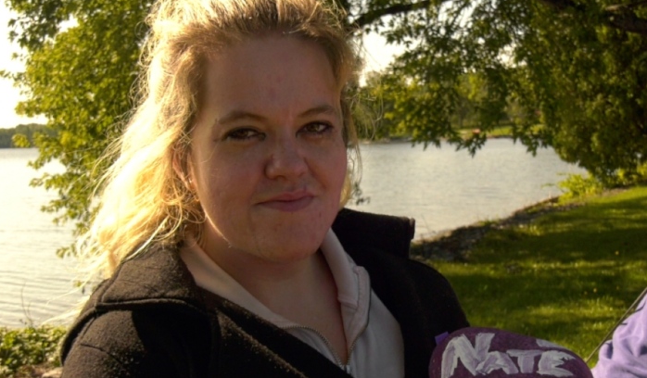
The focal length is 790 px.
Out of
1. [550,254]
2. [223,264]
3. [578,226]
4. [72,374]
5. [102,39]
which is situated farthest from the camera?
[578,226]

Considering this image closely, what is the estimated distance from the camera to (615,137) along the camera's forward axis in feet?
67.1

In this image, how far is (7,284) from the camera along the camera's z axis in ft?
38.6

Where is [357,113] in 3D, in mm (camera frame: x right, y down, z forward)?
(91, -202, 2123)

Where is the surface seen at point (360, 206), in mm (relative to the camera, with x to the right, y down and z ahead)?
(711, 334, 15355)

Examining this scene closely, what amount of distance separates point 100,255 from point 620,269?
878 centimetres

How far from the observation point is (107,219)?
1.85 metres

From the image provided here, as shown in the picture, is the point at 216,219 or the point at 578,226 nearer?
the point at 216,219

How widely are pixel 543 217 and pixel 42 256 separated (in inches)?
387

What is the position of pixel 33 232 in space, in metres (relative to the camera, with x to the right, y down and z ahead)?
(-6.34, 0.94, 17.22)

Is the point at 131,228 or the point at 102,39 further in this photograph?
the point at 102,39

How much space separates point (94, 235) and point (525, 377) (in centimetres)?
104

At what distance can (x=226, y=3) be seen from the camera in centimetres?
168

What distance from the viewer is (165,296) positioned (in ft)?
4.81

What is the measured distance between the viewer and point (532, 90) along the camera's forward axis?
10784 mm

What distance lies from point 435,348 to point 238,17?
2.66 ft

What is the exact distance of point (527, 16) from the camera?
35.0 ft

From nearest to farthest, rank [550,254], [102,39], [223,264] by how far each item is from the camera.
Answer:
[223,264]
[102,39]
[550,254]

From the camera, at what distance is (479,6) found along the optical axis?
33.3 ft

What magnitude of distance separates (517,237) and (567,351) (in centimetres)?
1198

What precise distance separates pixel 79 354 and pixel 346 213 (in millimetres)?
891

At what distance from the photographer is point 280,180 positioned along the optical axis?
1601 mm

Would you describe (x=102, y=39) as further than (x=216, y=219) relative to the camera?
Yes
